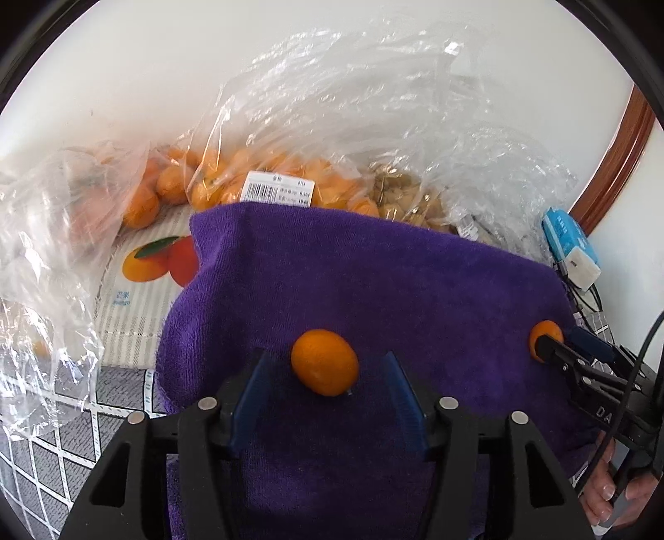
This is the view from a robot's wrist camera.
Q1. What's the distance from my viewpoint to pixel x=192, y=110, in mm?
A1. about 187 mm

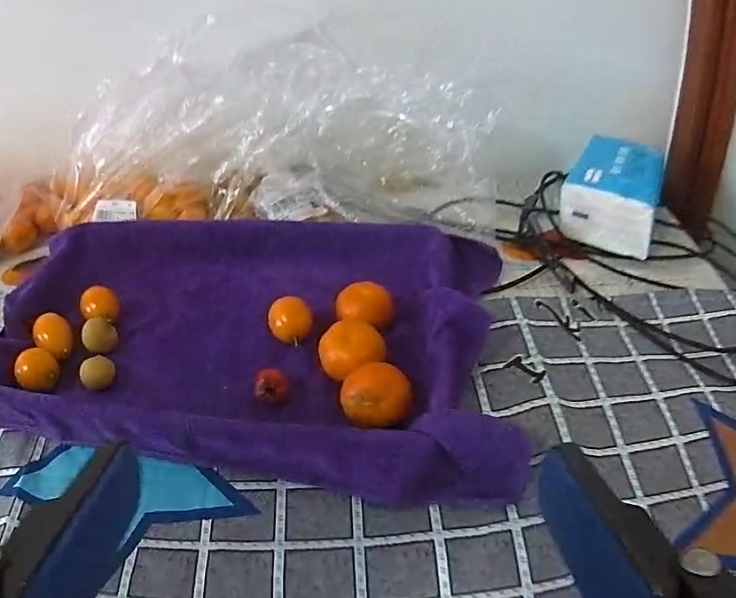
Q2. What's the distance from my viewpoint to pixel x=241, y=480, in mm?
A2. about 302 mm

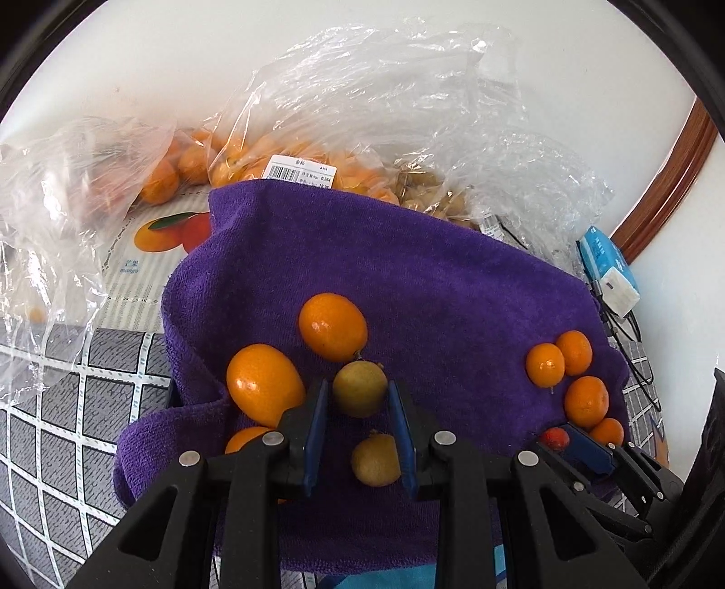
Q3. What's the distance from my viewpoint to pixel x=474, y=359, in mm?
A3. about 172 mm

